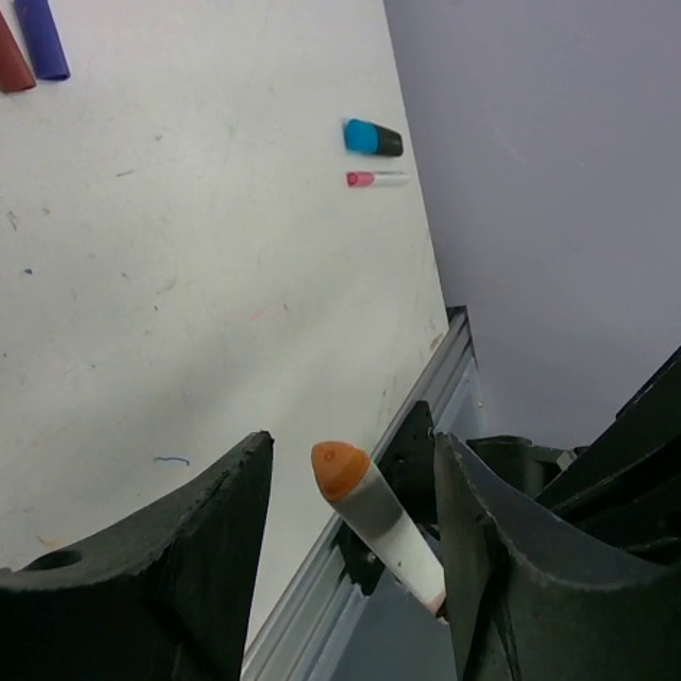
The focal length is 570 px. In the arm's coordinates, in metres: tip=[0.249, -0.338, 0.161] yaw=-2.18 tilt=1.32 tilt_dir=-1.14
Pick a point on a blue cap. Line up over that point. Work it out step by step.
Blue cap: pixel (362, 138)
Where the gripper would land: (8, 436)
Offset right in the image ≈ 0.257 m
Offset up in the image ≈ 0.249 m
Image right, in the arm's axes = (cos(yaw), sin(yaw)) = (cos(-2.18), sin(-2.18)) = (-0.572, -0.820)
Image up, in the arm's axes = (-sin(yaw), cos(yaw)) = (0.820, -0.572)
Move = offset right · image right + offset up · image up = 0.257 · (-0.572, -0.820) + 0.249 · (0.820, -0.572) = (0.057, -0.353) m
Goal = tip + move = (0.249, -0.338) + (0.057, -0.353) = (0.306, -0.691) m
Distance to move = √(0.057² + (-0.353)²) = 0.358 m
Lined up to begin with (within 0.02 m)? 0.358 ≥ 0.02, so no
